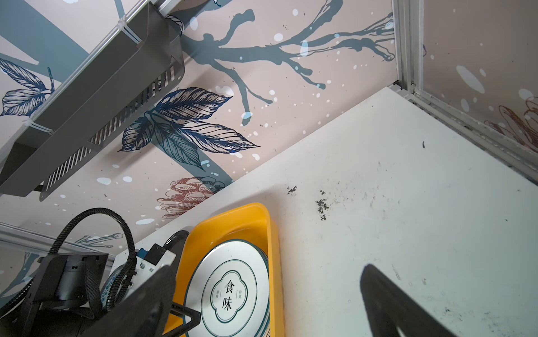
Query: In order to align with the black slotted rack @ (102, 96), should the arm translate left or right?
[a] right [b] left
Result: [b]
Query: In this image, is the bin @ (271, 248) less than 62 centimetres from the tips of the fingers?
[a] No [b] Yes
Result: [b]
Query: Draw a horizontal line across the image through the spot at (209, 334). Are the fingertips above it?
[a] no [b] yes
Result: [b]
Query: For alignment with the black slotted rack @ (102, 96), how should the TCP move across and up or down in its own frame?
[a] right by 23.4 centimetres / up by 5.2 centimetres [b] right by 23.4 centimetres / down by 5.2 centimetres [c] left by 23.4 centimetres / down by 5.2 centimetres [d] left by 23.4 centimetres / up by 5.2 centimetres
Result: [d]
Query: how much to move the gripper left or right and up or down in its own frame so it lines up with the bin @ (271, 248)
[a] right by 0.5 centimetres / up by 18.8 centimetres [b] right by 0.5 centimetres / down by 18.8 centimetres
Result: [b]
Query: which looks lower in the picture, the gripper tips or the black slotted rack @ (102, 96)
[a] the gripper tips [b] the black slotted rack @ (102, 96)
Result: [a]
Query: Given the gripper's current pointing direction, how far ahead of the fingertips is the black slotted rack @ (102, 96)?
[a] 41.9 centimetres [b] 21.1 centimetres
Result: [b]
